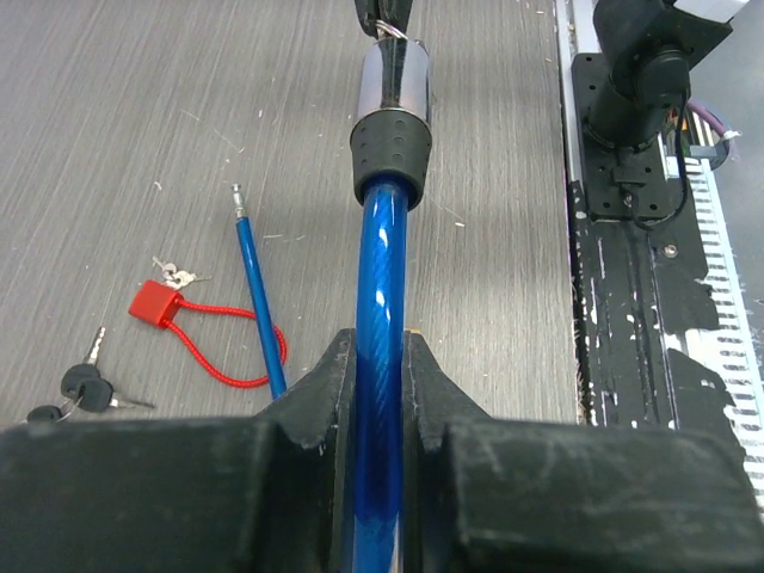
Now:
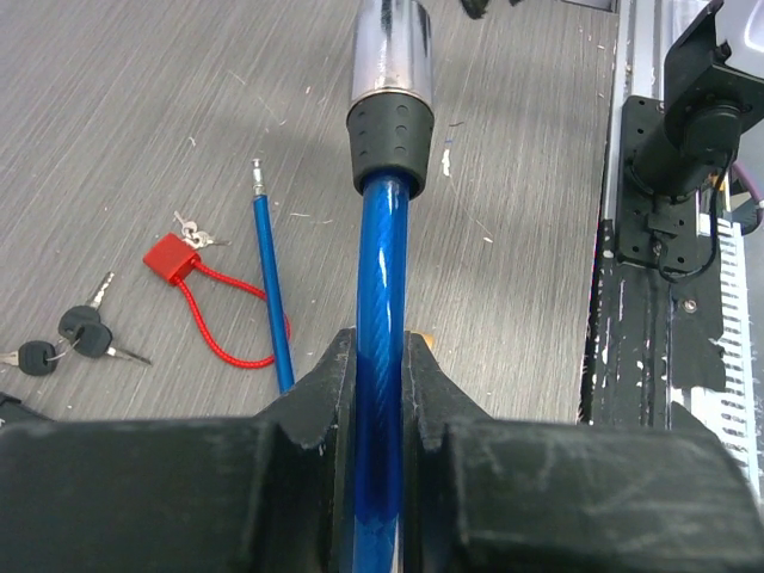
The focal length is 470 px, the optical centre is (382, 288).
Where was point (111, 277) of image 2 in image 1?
[103, 332]
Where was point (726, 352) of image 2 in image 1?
[714, 290]
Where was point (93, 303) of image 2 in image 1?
[90, 360]
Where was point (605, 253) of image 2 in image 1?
[578, 215]
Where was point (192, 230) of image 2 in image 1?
[172, 272]
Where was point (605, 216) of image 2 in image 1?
[572, 178]
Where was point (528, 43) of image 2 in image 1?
[467, 23]
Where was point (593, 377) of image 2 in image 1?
[586, 339]
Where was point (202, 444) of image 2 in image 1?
on the gripper
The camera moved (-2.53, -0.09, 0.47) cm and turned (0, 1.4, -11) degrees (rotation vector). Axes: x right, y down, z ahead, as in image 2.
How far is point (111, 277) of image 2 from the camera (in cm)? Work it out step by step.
Match in image 1: (103, 332)
Lens distortion: small
Without the rotation = (103, 332) rotated by (0, -1.4, 11) degrees = (84, 277)
Disparity in x = 84 - 111 = -27 px
Pixels from centre = 84 - 382 = -298 px
Depth = (focal length * move right - pixels from centre * move ahead) / disparity = (470 * (-2.53) - (-298) * 0.47) / (-27) = (-1189.1 - (-140.06)) / (-27) = -1049.04 / (-27) = 38.9 cm
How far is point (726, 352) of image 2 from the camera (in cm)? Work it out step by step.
Match in image 1: (714, 290)
Lens distortion: small
Without the rotation = (714, 290) rotated by (0, -1.4, 11) degrees = (691, 351)
Disparity in x = 691 - 726 = -35 px
Pixels from centre = 691 - 382 = 309 px
Depth = (focal length * move right - pixels from centre * move ahead) / disparity = (470 * (-2.53) - 309 * 0.47) / (-35) = (-1189.1 - 145.23) / (-35) = -1334.33 / (-35) = 38.1 cm
